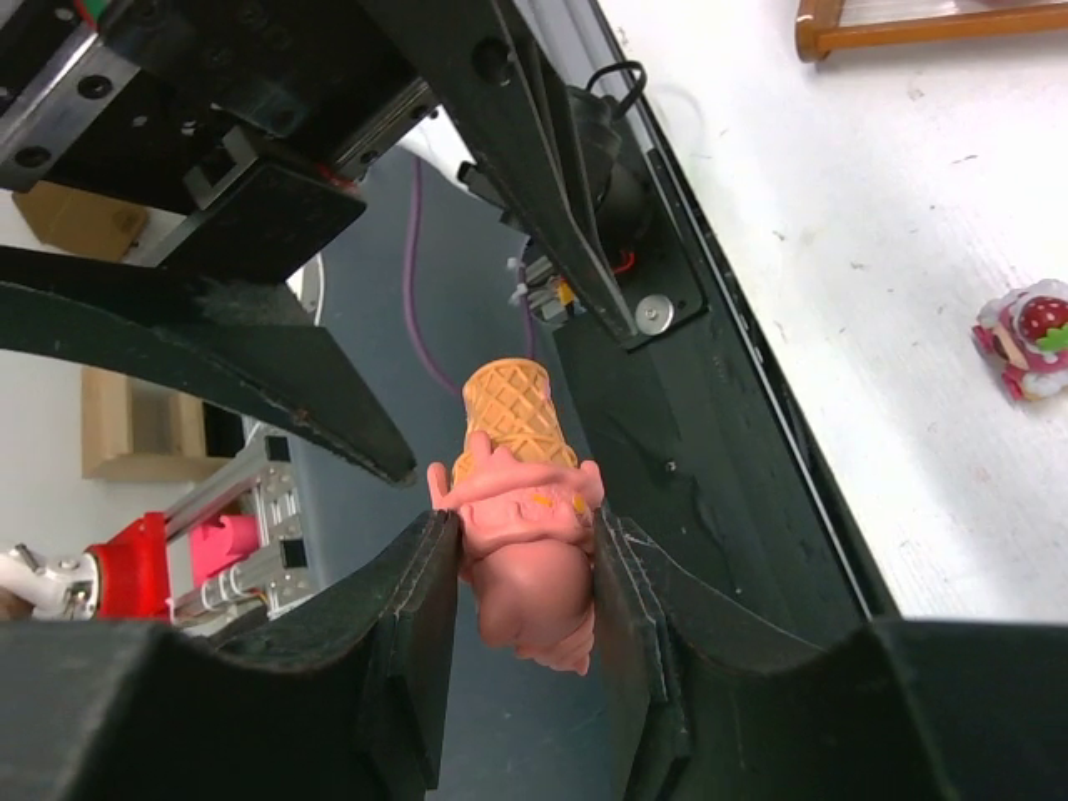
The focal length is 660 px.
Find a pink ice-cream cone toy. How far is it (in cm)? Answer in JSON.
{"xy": [524, 499], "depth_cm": 13.9}
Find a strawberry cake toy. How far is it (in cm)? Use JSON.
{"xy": [1022, 329], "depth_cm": 28.4}
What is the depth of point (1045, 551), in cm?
32.2
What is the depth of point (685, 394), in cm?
45.1
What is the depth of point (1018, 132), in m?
0.347
